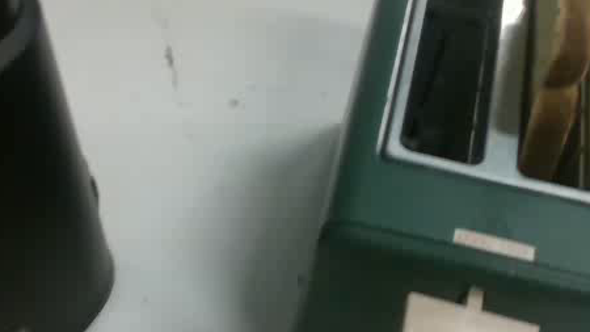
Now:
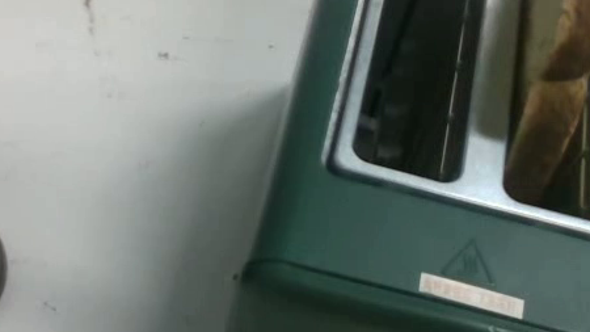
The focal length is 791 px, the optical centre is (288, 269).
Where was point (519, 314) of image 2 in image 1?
[531, 257]
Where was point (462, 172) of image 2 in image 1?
[484, 157]
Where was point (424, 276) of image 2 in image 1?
[457, 230]
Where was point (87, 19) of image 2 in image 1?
[171, 76]
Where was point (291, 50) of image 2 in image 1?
[340, 96]
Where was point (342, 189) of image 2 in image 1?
[394, 171]
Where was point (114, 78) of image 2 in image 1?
[194, 121]
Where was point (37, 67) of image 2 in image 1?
[131, 115]
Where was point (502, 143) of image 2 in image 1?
[516, 138]
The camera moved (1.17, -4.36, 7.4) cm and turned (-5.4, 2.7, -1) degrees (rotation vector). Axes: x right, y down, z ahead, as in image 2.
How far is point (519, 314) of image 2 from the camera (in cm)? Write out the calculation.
In image 1: (531, 257)
Lens distortion: small
With the camera's turn undone = (531, 257) rotated by (5.4, -2.7, 1) degrees = (493, 187)
Disparity in y = 187 - 314 = -127 px
Pixels from centre = 187 - 269 = -82 px
Depth = (focal length × move down - pixels from centre × move ahead) / disparity = (791 × (-4.36) - (-82) × 7.4) / (-127) = (-3448.76 - (-606.8)) / (-127) = -2841.96 / (-127) = 22.4 cm
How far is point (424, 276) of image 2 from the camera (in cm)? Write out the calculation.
In image 1: (457, 230)
Lens distortion: small
With the camera's turn undone = (457, 230) rotated by (5.4, -2.7, 1) degrees = (421, 158)
Disparity in y = 158 - 276 = -118 px
Pixels from centre = 158 - 269 = -111 px
Depth = (focal length × move down - pixels from centre × move ahead) / disparity = (791 × (-4.36) - (-111) × 7.4) / (-118) = (-3448.76 - (-821.4)) / (-118) = -2627.36 / (-118) = 22.3 cm
